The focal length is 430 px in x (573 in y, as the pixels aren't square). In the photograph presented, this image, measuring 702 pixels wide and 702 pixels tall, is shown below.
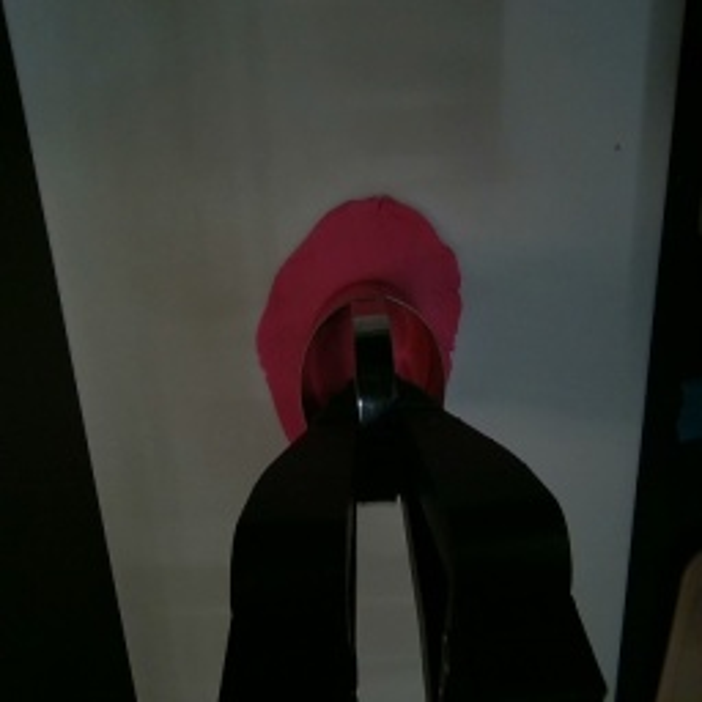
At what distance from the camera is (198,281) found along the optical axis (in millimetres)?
192

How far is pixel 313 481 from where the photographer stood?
0.276ft

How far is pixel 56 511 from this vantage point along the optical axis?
0.216m

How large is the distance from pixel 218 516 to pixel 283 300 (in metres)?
0.090

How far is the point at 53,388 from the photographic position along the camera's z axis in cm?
20.3

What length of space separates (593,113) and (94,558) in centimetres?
28.4

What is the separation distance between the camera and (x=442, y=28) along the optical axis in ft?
0.566

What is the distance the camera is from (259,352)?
0.198 m

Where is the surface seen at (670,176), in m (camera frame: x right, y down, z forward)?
(0.138, -0.056, 0.183)

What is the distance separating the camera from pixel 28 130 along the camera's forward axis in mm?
181

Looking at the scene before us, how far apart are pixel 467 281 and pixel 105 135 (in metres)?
0.163

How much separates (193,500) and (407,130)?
0.165 m

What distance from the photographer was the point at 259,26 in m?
0.173

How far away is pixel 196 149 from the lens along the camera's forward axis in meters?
0.182

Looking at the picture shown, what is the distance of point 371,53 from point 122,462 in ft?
0.599

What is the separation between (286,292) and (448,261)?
0.072 m

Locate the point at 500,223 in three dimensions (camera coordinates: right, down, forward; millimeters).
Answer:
(66, -42, 187)

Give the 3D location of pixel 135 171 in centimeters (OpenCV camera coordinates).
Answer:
(-9.2, -5.8, 18.3)
